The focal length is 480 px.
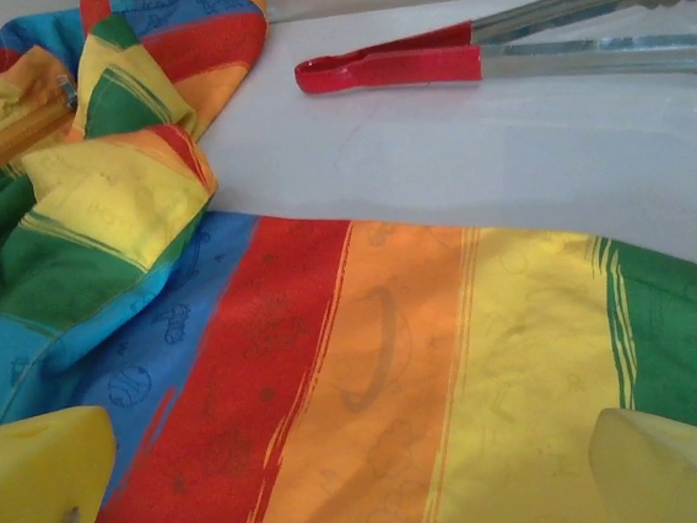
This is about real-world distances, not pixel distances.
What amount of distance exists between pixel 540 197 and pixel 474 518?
0.151 m

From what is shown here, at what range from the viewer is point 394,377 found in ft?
0.623

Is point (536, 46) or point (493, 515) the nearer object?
point (493, 515)

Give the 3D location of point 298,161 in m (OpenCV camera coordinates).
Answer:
(-0.030, -0.060, 0.291)

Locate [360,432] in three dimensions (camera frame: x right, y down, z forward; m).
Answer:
(0.004, 0.063, 0.178)

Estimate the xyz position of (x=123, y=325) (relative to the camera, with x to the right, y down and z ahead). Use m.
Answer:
(-0.109, 0.031, 0.231)

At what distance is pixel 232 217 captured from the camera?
0.263 meters

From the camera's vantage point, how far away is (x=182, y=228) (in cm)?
24.2

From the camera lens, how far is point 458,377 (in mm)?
184

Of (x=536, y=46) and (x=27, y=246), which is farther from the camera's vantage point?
(x=536, y=46)

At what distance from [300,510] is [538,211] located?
0.546 ft

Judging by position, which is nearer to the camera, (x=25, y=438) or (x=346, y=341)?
(x=25, y=438)

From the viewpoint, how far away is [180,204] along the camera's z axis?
24.1cm

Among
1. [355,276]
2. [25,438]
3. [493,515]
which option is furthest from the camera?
[355,276]

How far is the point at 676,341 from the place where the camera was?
0.174 meters

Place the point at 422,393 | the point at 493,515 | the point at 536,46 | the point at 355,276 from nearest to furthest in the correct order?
1. the point at 493,515
2. the point at 422,393
3. the point at 355,276
4. the point at 536,46

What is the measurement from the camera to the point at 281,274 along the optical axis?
233 mm

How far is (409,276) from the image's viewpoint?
0.219m

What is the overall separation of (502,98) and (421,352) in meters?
0.178

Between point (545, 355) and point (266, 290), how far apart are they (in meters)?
0.124

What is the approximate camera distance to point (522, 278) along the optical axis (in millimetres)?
206

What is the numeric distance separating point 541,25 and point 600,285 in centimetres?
21.0

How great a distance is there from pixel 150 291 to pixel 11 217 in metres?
0.102
